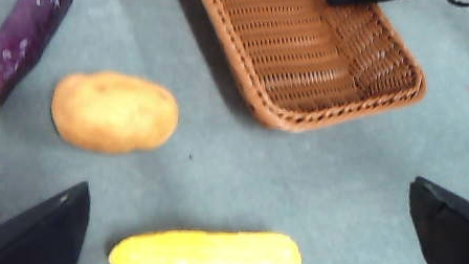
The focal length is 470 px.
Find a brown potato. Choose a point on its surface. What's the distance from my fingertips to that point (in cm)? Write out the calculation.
Where the fingertips would meet: pixel (251, 195), depth ≈ 13.3 cm
Brown potato: pixel (115, 112), depth ≈ 34.1 cm
Ahead = object depth − fingertip depth = 34.1 − 13.3 = 20.8 cm
Right of the fingertips ≈ -9.7 cm
Down from the fingertips ≈ -1.7 cm
Straight-line distance = √(ahead² + right² + down²) = √(20.8² + (-9.7)² + (-1.7)²) = 23.0 cm
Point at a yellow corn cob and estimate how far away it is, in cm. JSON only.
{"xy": [204, 263], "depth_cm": 31.8}
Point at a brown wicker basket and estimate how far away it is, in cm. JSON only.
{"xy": [343, 110], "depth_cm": 40.8}
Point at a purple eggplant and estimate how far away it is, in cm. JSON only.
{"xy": [25, 36], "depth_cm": 37.0}
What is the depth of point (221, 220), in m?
0.38
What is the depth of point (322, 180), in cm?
43.8
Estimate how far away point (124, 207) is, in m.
0.36
